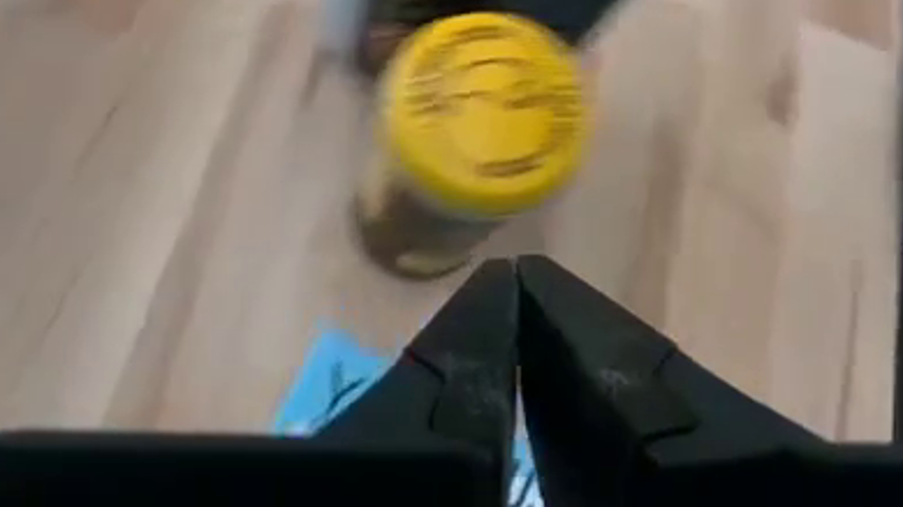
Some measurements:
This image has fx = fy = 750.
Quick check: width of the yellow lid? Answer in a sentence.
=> I'd estimate 4.8 centimetres.
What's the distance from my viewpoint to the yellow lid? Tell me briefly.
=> 17.5 centimetres from the camera.
